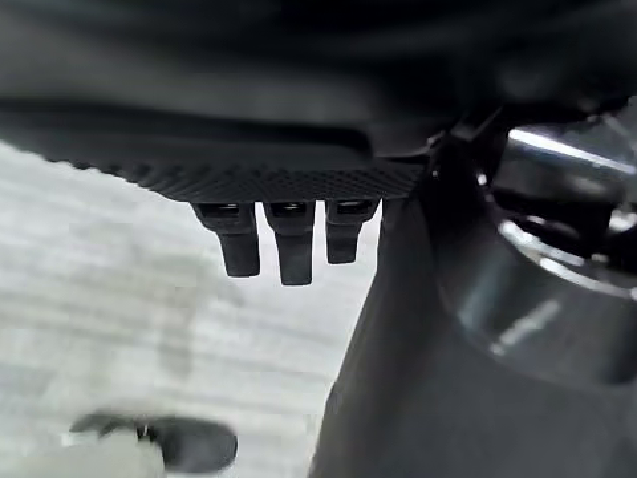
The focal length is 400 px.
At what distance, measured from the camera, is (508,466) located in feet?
0.244

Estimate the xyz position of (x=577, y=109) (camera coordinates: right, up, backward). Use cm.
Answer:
(3.9, 1.9, -5.8)

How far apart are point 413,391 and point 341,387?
0.035 metres

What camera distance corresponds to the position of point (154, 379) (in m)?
0.554

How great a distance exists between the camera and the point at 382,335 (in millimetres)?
89

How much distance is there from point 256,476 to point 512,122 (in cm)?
62.5

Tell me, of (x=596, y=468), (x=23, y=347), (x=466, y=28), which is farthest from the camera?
(x=23, y=347)

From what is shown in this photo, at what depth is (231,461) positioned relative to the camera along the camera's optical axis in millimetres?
560

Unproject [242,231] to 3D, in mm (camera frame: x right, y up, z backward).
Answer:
(-28, 3, -150)

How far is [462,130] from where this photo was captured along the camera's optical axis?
2.55 inches

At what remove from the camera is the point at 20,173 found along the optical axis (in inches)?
22.12

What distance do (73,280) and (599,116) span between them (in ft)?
2.018

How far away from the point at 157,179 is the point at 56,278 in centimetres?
55.6

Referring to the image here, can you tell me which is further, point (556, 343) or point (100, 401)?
point (100, 401)

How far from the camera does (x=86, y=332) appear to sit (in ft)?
1.787

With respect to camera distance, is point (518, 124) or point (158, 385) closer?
point (518, 124)

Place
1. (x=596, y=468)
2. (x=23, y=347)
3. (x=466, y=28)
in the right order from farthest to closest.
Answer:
(x=23, y=347), (x=596, y=468), (x=466, y=28)

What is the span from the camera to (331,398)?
121 millimetres

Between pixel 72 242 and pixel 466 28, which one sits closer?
pixel 466 28

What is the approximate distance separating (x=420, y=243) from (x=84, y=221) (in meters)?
0.594

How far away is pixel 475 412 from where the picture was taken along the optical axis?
0.073 m

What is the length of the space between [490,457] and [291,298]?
548 millimetres

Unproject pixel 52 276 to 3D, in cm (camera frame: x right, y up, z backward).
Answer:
(-34.2, -4.9, -54.6)
